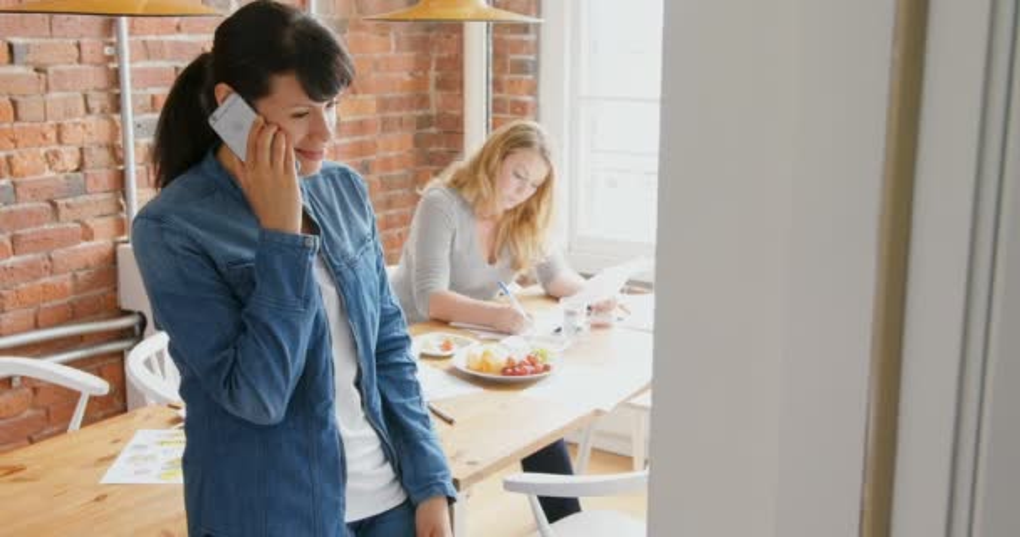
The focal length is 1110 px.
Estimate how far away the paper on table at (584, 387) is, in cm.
262.1
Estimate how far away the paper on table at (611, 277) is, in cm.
306.1
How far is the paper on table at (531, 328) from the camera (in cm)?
306.4
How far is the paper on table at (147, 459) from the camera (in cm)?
210.7
